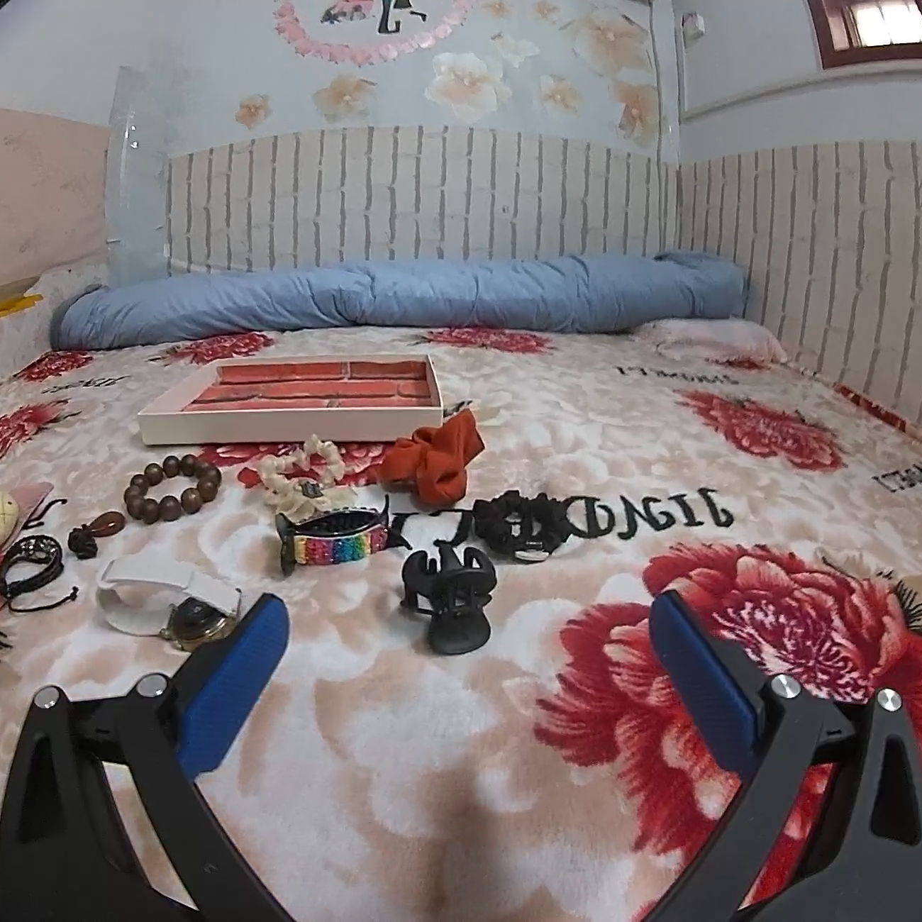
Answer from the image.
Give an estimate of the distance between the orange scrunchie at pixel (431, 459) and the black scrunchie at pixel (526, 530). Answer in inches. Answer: approx 3.2 inches
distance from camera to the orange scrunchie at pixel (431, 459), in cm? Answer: The camera is 30.1 centimetres from the orange scrunchie at pixel (431, 459).
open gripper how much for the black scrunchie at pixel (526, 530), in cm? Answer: Around 6.1 centimetres across.
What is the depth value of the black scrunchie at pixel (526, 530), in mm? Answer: Somewhere near 279 millimetres.
